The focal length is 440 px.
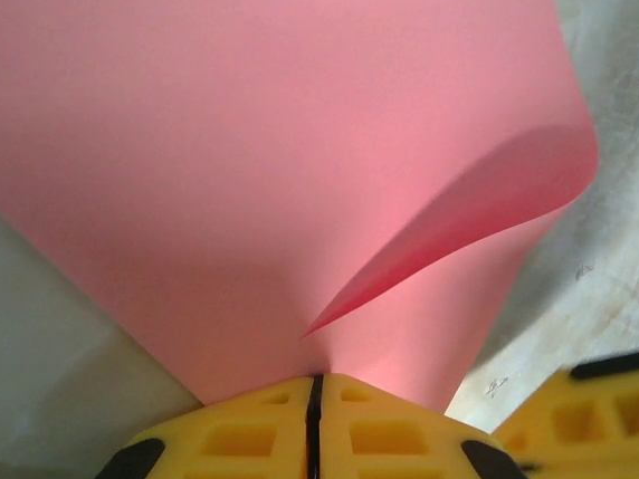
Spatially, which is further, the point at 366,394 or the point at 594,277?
the point at 594,277

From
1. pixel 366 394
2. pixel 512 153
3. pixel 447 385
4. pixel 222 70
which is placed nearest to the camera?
pixel 222 70

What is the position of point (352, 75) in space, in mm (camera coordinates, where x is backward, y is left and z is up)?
(-70, -5, 26)

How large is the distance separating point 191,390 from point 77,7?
5.8 cm

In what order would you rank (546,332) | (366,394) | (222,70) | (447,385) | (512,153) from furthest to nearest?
(546,332) > (447,385) > (512,153) > (366,394) > (222,70)

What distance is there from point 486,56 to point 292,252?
5.5 cm

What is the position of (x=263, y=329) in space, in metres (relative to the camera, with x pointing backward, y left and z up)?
(-0.078, 0.010, -0.016)

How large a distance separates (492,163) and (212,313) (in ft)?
0.234

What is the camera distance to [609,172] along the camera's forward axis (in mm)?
144

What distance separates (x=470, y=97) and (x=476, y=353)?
0.079 metres

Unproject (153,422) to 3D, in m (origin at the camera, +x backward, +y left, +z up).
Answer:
(-0.072, 0.027, -0.030)

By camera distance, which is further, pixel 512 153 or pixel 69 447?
pixel 512 153

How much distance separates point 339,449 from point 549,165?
9.5 cm

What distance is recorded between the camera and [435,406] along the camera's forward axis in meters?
0.129

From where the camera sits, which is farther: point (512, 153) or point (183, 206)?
point (512, 153)

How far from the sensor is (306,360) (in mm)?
88

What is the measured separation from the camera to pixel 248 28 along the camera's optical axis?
57mm

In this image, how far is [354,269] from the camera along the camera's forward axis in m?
0.086

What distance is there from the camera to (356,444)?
0.072 m

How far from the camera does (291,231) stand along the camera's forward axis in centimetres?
7.4

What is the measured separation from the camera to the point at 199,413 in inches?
2.80

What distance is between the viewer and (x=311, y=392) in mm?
81

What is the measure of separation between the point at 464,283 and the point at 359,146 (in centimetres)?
5.5
